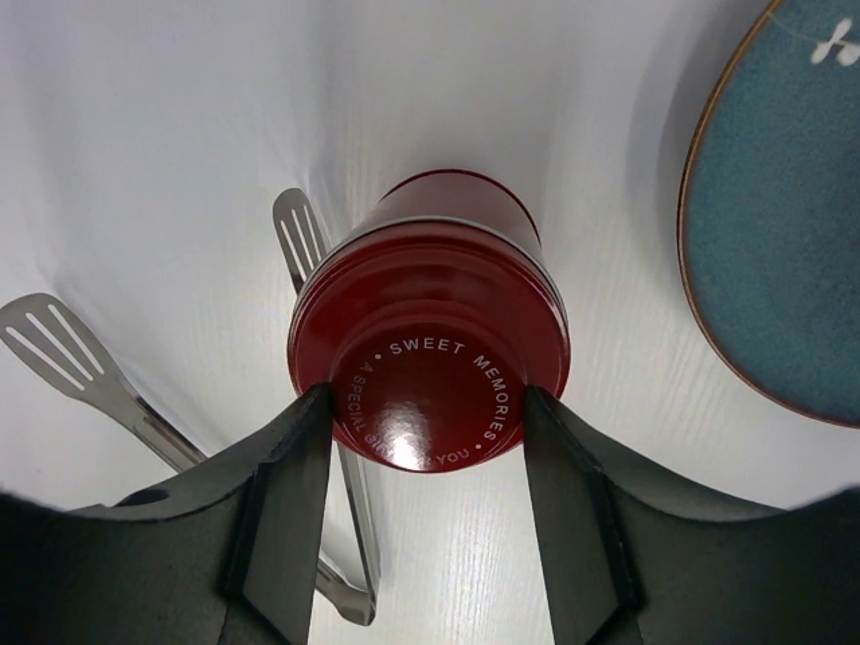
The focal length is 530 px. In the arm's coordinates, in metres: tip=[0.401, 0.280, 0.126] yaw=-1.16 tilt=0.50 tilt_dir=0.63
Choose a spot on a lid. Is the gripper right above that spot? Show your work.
Lid: at (427, 323)
Spot straight below the gripper: (429, 396)
Gap right in the image ≈ 0.001 m
Gap up in the image ≈ 0.027 m
Image right, in the arm's axes = (cos(yaw), sin(yaw)) = (cos(-1.16), sin(-1.16)) = (0.399, -0.917)
Image up, in the arm's axes = (-sin(yaw), cos(yaw)) = (0.917, 0.399)
Move = gap right × image right + gap up × image up = 0.001 × (0.399, -0.917) + 0.027 × (0.917, 0.399) = (0.025, 0.010) m
Goal = tip + move = (0.401, 0.280) + (0.025, 0.010) = (0.426, 0.290) m
Distance to move = √(0.025² + 0.010²) = 0.027 m
Lined up (within 0.02 m)? 0.027 ≥ 0.02, so no
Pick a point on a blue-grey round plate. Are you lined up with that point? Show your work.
Blue-grey round plate: at (769, 214)
Spot straight below the gripper: (429, 396)
Gap right in the image ≈ 0.129 m
Gap up in the image ≈ 0.036 m
Image right, in the arm's axes = (cos(yaw), sin(yaw)) = (cos(-1.16), sin(-1.16)) = (0.399, -0.917)
Image up, in the arm's axes = (-sin(yaw), cos(yaw)) = (0.917, 0.399)
Move = gap right × image right + gap up × image up = 0.129 × (0.399, -0.917) + 0.036 × (0.917, 0.399) = (0.084, -0.104) m
Goal = tip + move = (0.401, 0.280) + (0.084, -0.104) = (0.485, 0.176) m
Distance to move = √(0.084² + (-0.104)²) = 0.134 m
Lined up (within 0.02 m)? 0.134 ≥ 0.02, so no
